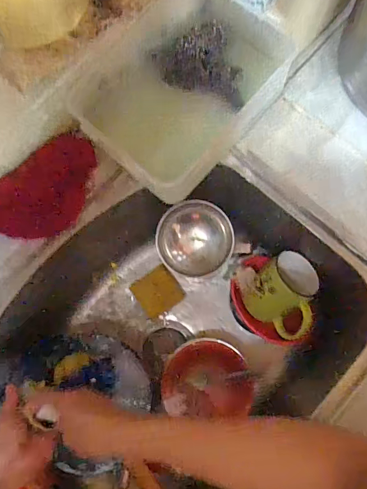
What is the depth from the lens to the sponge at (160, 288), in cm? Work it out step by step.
Edge pixels: (139, 305), (176, 280)
Real span parallel to the image plane ~ 8.3 cm
Span in the image = sqrt((176 - 139)**2 + (305 - 280)**2) = 45 px
Focal length ~ 390 px
Depth = focal length * real span / span in the image = 390 * 8.3 / 45 = 71.9 cm
